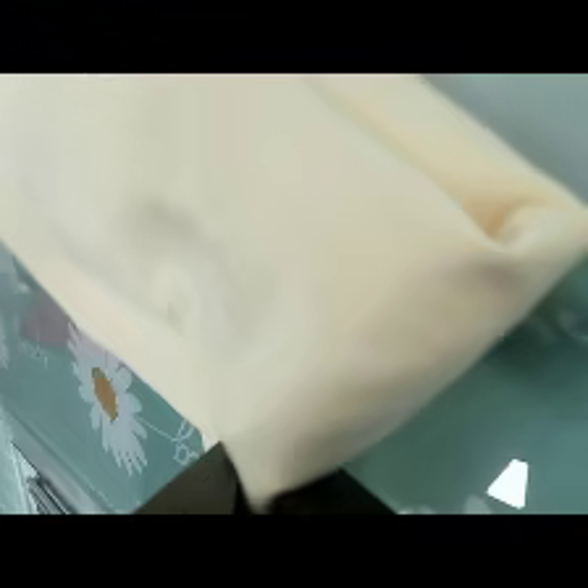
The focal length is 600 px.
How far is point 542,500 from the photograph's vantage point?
17.2cm

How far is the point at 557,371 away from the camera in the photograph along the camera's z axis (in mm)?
157

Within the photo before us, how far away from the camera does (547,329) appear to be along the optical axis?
156 millimetres

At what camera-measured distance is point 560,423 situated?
161 millimetres

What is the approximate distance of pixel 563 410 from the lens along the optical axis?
6.26 inches

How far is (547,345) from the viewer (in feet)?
0.517

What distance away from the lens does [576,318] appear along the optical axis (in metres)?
0.150

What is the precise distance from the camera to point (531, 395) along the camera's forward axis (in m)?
0.166

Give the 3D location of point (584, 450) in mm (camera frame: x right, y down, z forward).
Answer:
(85, 32, 157)

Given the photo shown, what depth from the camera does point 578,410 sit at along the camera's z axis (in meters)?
0.155
